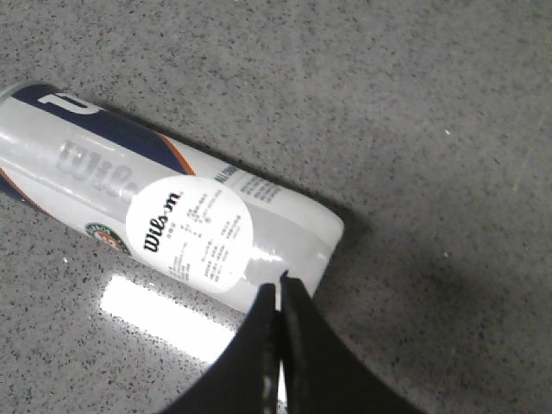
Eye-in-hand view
Q: How far back from the lens is the spot at (72, 338) (inches)?
A: About 11.1in.
Q: Camera distance of the spot at (257, 392) (inches)?
A: About 2.6in.
Q: I'd like to know which is nearer the camera: the spot at (175, 229) or the spot at (275, 97).
A: The spot at (175, 229).
